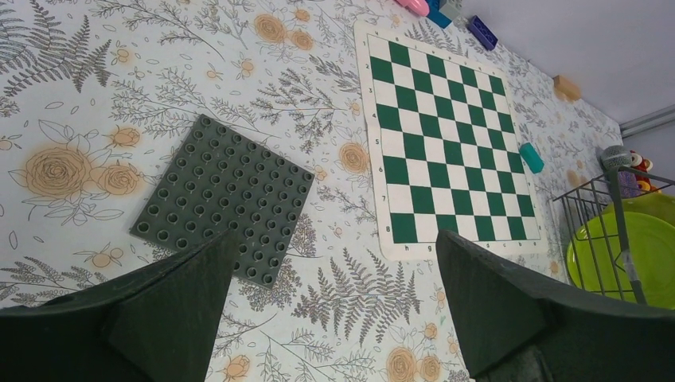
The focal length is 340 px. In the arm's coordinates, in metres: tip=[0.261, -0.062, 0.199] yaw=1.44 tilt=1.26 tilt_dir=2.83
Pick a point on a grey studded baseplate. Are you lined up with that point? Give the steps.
Grey studded baseplate: pixel (232, 187)
Going straight down, the gripper lands at: (235, 277)
Gap right in the picture ≈ -0.012 m
Gap up in the picture ≈ 0.081 m
Picture right, in the arm's axes = (cos(yaw), sin(yaw)) = (cos(1.44), sin(1.44)) = (0.130, 0.991)
Picture up, in the arm's axes = (-sin(yaw), cos(yaw)) = (-0.991, 0.130)
Move = gap right × picture right + gap up × picture up = -0.012 × (0.130, 0.991) + 0.081 × (-0.991, 0.130) = (-0.082, -0.001) m
Target = tip + move = (0.261, -0.062) + (-0.082, -0.001) = (0.179, -0.063) m
Length of the move = √((-0.082)² + (-0.001)²) = 0.082 m
Lined up (within 0.02 m)? 0.082 ≥ 0.02, so no
